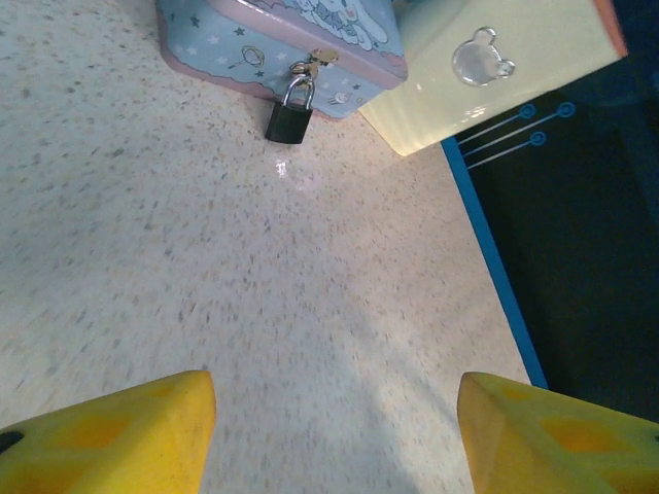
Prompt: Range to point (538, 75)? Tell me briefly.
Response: It's roughly 320 millimetres from the lens.

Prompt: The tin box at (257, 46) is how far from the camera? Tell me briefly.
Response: Somewhere near 250 millimetres.

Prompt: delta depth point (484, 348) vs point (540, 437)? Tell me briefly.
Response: 381 millimetres behind.

